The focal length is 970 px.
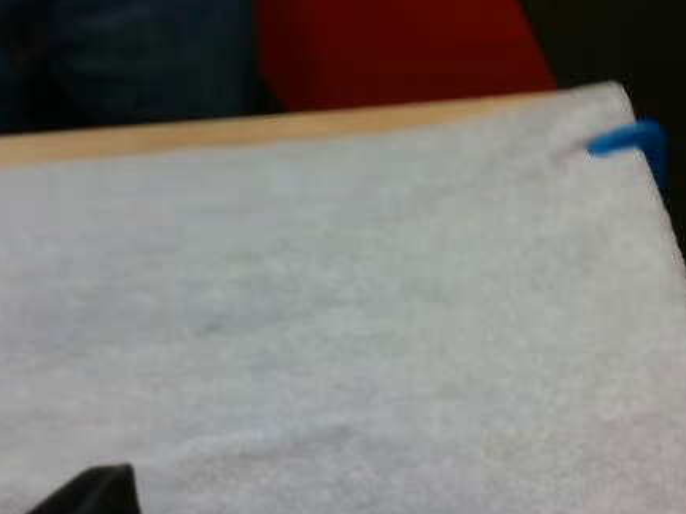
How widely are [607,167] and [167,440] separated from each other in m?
0.34

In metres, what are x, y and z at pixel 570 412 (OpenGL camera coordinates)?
(0.121, -0.083, -0.508)

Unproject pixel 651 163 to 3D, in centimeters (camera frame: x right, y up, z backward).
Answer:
(21.3, 6.5, -66.7)

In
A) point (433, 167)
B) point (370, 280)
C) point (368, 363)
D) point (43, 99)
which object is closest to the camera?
point (368, 363)

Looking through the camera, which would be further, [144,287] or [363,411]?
[144,287]

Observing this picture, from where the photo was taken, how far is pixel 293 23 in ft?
3.25

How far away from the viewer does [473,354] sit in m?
0.55

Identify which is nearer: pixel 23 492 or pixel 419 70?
pixel 23 492

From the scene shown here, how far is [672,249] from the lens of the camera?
0.59 m

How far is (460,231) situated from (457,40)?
0.43 metres

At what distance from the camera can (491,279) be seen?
59.0cm

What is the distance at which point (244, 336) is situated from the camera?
0.58 m

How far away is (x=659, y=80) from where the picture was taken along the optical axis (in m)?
1.01

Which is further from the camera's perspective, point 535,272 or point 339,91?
point 339,91

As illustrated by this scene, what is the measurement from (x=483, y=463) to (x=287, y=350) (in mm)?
139

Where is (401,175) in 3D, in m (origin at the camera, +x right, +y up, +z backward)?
(0.041, 0.056, -0.673)

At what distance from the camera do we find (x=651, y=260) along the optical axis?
583 mm

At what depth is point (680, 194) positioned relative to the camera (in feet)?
3.61

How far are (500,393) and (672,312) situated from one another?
0.377 feet

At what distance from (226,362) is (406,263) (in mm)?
130

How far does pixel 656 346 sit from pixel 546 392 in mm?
70

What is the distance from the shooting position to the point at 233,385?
553 millimetres

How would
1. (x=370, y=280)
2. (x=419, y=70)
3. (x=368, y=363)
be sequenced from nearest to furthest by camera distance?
1. (x=368, y=363)
2. (x=370, y=280)
3. (x=419, y=70)
